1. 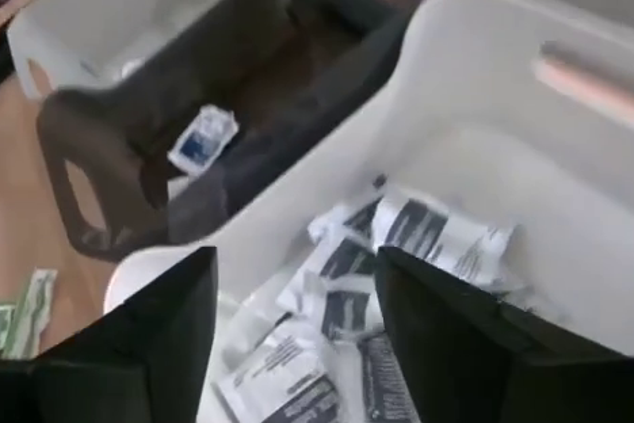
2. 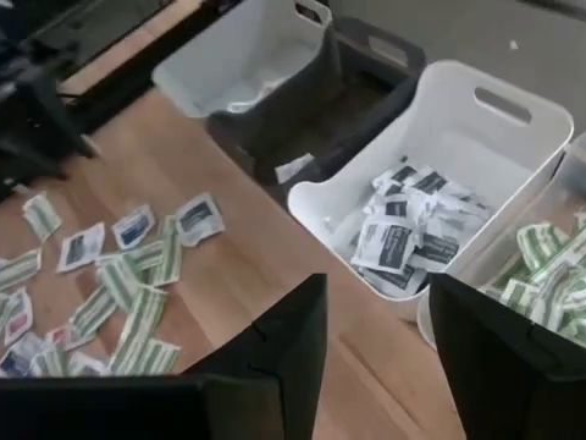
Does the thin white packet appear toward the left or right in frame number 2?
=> Left.
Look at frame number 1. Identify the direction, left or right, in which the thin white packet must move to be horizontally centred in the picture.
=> Left.
